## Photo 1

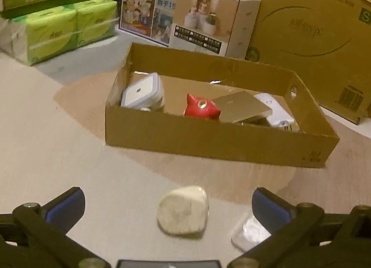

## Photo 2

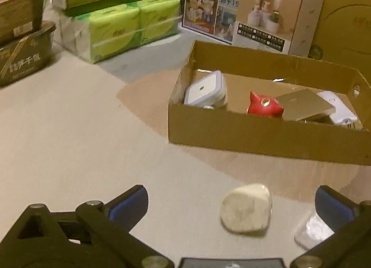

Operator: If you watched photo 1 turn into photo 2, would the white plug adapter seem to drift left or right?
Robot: right
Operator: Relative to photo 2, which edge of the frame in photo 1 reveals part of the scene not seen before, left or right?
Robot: right
